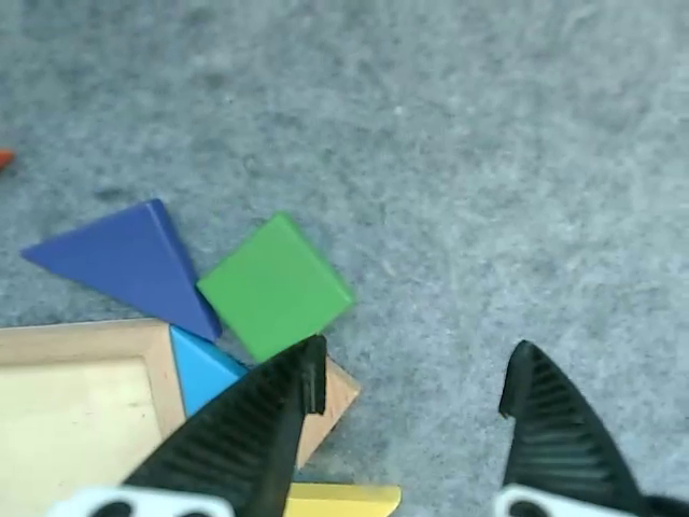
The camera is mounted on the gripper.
What depth would a depth sensor at the camera report for the dark blue triangle located at (130, 262)? (in centimetres)
14.7 cm
What depth would a depth sensor at the camera report for the green square located at (277, 284)? (in centimetres)
14.4 cm
What depth would a depth sensor at the camera report for the spot at (540, 389)? (in centimetres)
10.3 cm
